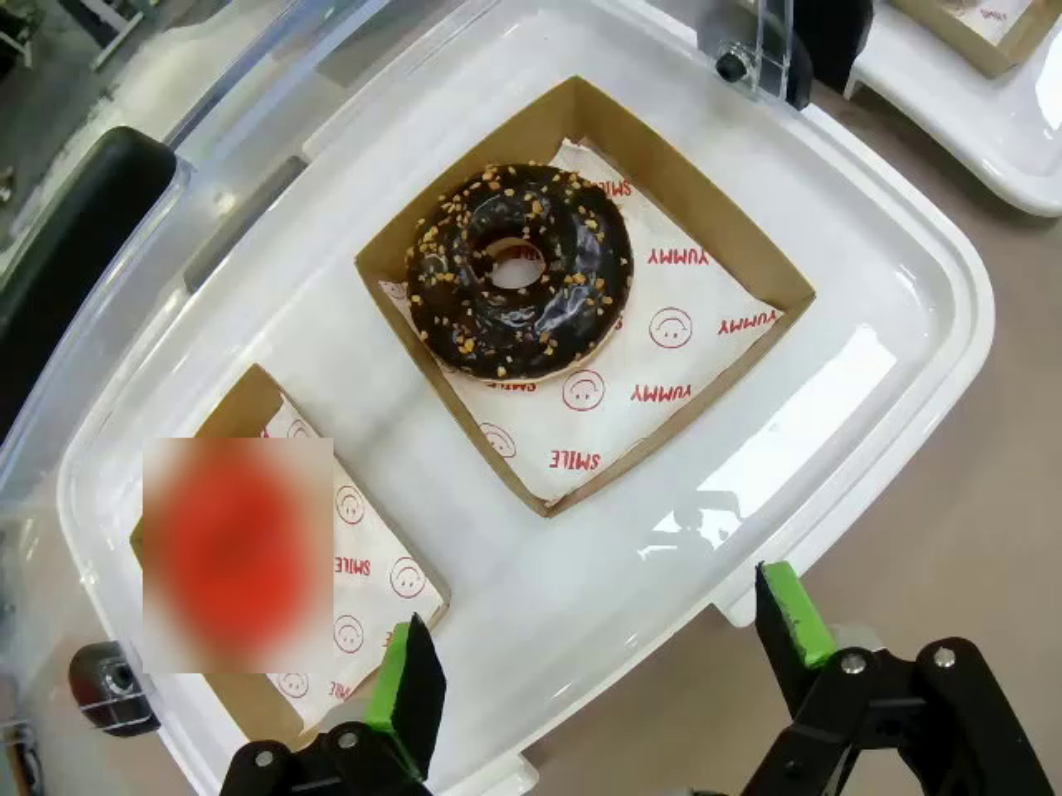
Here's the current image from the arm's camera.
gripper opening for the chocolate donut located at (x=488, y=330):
8.7 centimetres
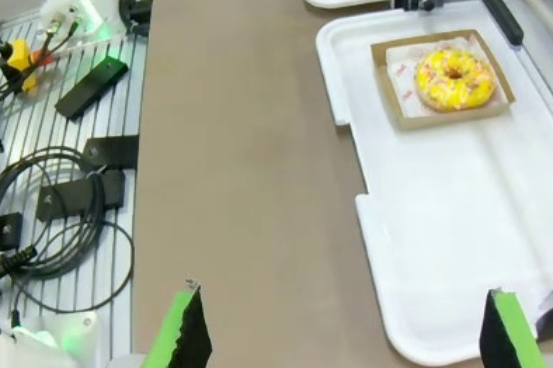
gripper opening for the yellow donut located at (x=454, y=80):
9.3 centimetres
